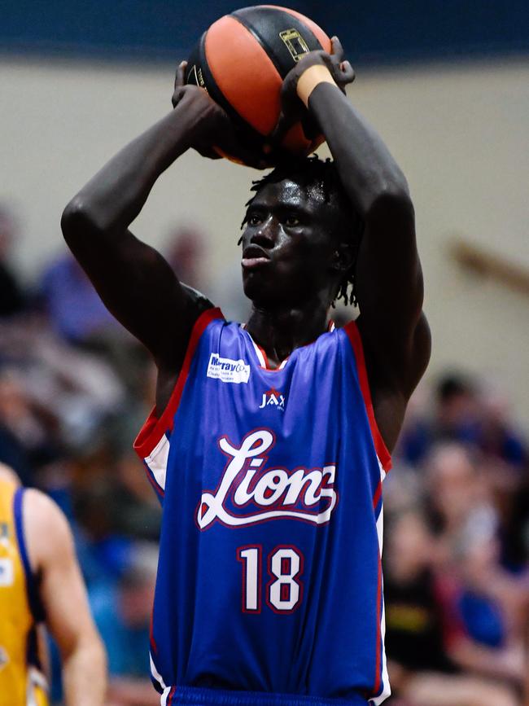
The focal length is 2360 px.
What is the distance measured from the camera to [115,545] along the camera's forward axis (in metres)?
14.4

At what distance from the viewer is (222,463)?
6.09 meters

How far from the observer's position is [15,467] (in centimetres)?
1269

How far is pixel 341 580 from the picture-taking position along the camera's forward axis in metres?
6.02

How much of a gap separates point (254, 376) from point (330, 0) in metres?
15.6

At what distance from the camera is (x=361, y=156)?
593cm

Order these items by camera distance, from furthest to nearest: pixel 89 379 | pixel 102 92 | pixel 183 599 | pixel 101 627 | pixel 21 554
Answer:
pixel 102 92 → pixel 89 379 → pixel 101 627 → pixel 21 554 → pixel 183 599

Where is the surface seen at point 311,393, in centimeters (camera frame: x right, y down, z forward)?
(12, 11, 620)

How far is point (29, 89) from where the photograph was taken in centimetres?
1962

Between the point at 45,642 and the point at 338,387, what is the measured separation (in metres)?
3.45

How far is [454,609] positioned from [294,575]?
858 cm

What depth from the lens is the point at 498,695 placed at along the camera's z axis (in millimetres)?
14031

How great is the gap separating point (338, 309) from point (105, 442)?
3.55 metres

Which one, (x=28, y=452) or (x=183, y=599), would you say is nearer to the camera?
(x=183, y=599)

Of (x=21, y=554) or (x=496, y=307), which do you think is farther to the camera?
(x=496, y=307)

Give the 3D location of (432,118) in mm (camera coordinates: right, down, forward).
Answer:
(1514, -2112, 21297)

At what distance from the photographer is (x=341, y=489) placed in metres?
6.09

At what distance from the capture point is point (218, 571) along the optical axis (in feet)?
19.6

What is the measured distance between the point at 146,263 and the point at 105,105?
14.3m

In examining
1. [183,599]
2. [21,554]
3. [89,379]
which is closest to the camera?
[183,599]

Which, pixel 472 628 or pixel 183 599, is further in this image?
pixel 472 628

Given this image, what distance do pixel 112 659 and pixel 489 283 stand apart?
880cm

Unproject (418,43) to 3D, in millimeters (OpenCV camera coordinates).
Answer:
(1390, -2787, 21297)
